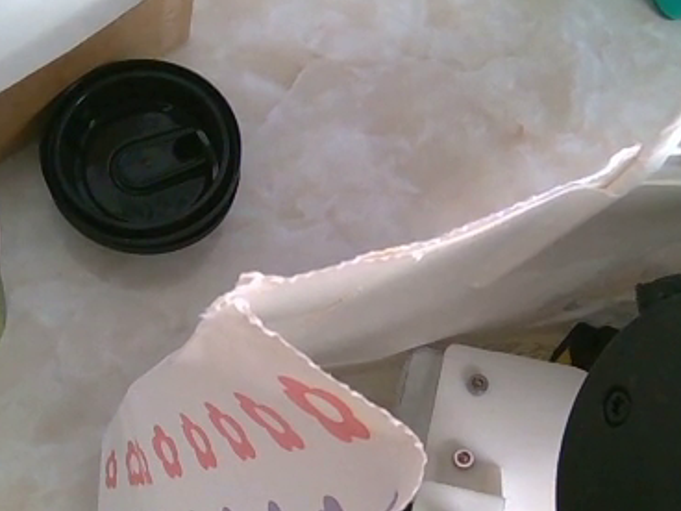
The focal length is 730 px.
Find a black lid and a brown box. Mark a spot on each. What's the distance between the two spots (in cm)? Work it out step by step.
Black lid: pixel (141, 143), depth ≈ 34.7 cm
Brown box: pixel (154, 26), depth ≈ 34.7 cm
Difference in the image plane ≈ 5.6 cm
Depth difference = 34.7 - 34.7 = 0.0 cm
Straight-line distance = √(difference in the image plane² + depth difference²) = √(5.6² + 0.0²) = 5.6 cm
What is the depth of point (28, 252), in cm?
34.2
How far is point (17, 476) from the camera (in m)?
0.32
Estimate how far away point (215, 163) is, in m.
0.34
